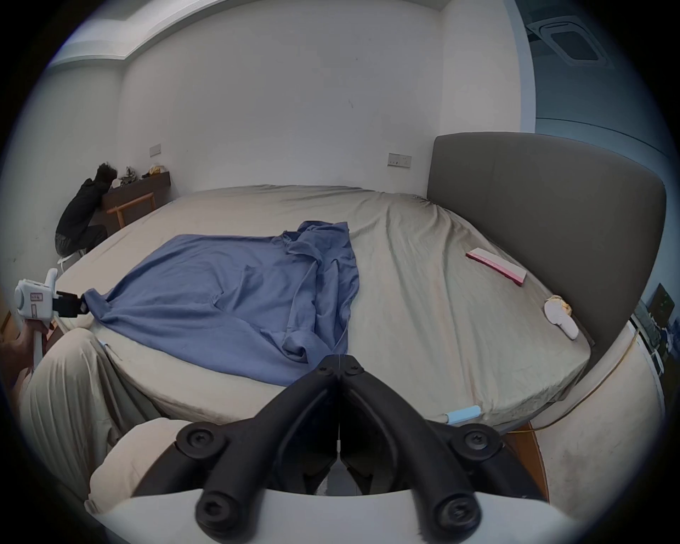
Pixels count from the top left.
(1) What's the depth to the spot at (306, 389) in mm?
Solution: Roughly 74 millimeters
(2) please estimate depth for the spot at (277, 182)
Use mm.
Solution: Roughly 1393 millimeters
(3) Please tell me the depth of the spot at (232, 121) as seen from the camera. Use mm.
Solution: Roughly 1099 millimeters
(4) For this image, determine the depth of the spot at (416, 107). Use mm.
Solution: Roughly 1072 millimeters
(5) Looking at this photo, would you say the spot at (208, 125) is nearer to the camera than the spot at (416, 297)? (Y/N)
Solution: N
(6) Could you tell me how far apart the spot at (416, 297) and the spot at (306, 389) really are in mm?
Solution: Roughly 350 millimeters
